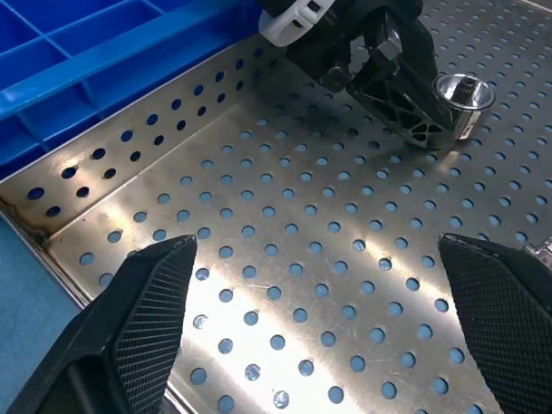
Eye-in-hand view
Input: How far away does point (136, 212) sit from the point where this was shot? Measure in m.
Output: 0.186 m
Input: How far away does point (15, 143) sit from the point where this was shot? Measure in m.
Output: 0.147 m
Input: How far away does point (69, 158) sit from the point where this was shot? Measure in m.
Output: 0.158 m
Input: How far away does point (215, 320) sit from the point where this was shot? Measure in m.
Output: 0.160 m
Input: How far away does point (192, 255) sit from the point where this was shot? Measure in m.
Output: 0.100 m
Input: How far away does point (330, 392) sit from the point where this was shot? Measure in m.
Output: 0.147 m
